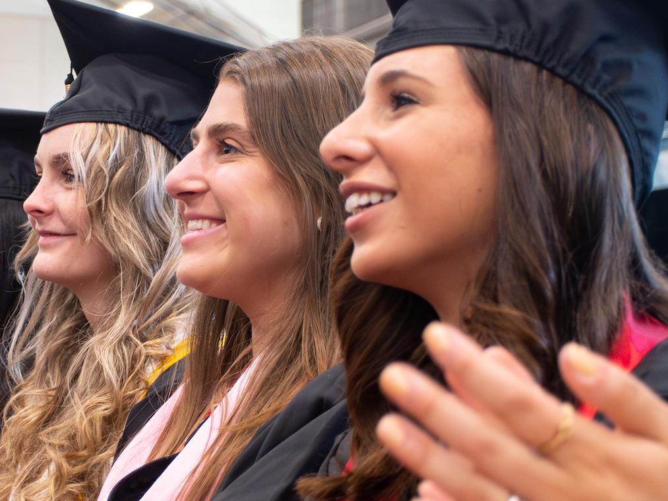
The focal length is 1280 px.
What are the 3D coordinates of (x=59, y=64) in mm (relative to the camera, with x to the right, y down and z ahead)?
(-2912, -1985, 13417)

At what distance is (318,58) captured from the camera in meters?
2.31

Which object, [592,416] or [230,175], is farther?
[230,175]

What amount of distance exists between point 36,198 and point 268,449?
1044 mm

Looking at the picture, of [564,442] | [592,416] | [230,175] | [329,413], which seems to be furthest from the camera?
[230,175]

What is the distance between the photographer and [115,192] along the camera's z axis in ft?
8.88

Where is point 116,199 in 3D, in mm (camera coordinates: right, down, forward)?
(-464, -110, 2702)

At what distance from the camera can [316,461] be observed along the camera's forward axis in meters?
1.81

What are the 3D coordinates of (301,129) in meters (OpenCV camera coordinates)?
(-0.06, -0.21, 2.26)

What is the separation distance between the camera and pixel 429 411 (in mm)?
857

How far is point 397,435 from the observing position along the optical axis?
88 centimetres

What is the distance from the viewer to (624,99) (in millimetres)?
1652

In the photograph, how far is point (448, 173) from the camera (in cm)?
161

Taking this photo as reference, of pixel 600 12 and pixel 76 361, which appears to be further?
pixel 76 361

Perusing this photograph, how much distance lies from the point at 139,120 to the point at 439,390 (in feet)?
6.62

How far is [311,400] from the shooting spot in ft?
6.38

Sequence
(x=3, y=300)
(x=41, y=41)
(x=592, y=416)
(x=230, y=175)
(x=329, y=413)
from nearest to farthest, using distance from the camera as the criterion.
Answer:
(x=592, y=416) < (x=329, y=413) < (x=230, y=175) < (x=3, y=300) < (x=41, y=41)

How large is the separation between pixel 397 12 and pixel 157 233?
1.11 metres

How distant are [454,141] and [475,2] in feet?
0.64

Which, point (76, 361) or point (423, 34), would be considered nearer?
point (423, 34)

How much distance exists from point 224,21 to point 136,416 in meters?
10.7

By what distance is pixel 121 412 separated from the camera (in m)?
2.57

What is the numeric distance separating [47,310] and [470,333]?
161 centimetres
